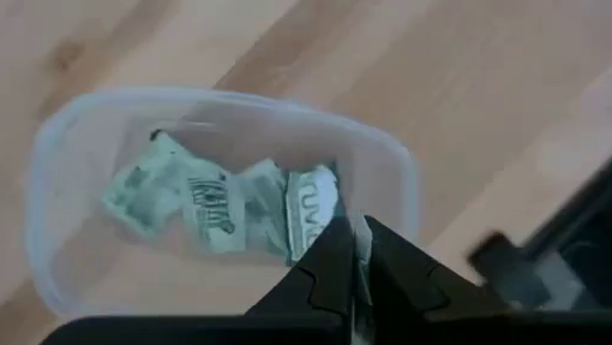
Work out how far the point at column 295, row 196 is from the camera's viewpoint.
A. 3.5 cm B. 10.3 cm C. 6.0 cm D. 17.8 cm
D. 17.8 cm

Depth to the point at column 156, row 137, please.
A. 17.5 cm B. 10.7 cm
A. 17.5 cm

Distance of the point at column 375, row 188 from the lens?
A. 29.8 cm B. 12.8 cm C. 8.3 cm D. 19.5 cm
D. 19.5 cm

